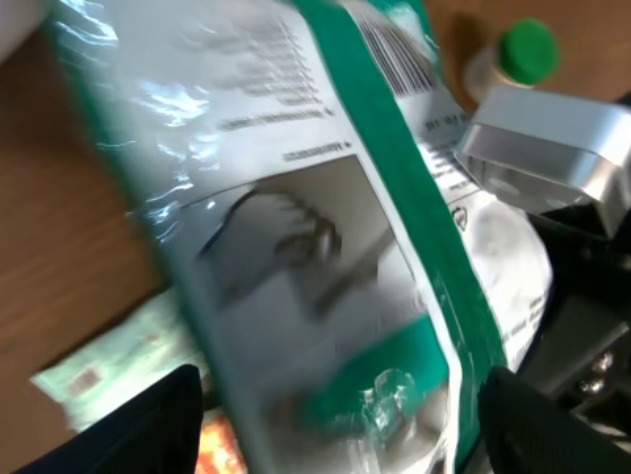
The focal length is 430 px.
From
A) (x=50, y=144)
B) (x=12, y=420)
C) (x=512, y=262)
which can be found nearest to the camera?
(x=512, y=262)

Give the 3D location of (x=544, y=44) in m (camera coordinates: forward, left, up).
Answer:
(0.463, -0.258, 0.217)

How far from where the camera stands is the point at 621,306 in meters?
0.138

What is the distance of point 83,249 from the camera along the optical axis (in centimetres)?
37.0

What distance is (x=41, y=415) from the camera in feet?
1.130

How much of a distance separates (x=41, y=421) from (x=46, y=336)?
6.6cm

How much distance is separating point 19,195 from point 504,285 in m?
0.383

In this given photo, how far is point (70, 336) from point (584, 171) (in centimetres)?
38.2

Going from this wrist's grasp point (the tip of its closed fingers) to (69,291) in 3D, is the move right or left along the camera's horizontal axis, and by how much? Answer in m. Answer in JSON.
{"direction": "left", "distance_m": 0.208}

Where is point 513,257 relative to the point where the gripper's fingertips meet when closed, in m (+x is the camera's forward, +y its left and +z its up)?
(0.052, -0.066, 0.027)

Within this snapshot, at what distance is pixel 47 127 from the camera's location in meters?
0.377

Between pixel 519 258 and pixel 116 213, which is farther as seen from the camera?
pixel 116 213

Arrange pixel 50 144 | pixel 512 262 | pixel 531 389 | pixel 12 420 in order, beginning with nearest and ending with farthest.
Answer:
pixel 531 389, pixel 512 262, pixel 12 420, pixel 50 144

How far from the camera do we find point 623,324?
0.448 ft

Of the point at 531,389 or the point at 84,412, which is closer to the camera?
the point at 531,389

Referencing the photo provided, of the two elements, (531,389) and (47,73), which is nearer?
(531,389)

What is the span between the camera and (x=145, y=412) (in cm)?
7.4

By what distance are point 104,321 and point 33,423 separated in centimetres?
8.9

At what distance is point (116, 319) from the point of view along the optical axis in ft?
1.209

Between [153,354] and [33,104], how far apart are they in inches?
9.35

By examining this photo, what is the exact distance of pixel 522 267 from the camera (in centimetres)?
14.7

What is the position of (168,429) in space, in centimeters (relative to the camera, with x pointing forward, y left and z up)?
(8.3, 2.8, -3.7)

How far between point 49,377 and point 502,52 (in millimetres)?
529

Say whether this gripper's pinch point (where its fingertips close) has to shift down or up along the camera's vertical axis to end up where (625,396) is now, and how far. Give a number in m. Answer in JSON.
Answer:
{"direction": "down", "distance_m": 0.030}

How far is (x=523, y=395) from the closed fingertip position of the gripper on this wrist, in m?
0.040

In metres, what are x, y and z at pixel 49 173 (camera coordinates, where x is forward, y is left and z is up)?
(0.372, 0.225, 0.054)

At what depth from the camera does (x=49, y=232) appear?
365mm
